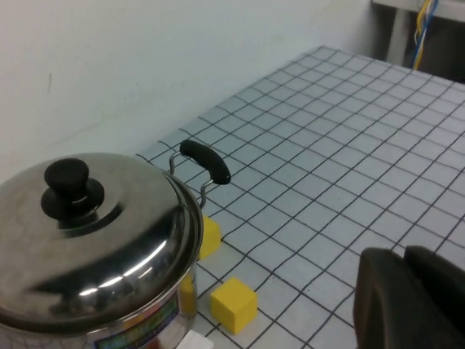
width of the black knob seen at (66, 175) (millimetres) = 36
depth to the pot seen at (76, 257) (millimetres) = 401
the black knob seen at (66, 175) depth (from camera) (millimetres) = 414
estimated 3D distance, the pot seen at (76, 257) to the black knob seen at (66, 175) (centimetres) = 6.8
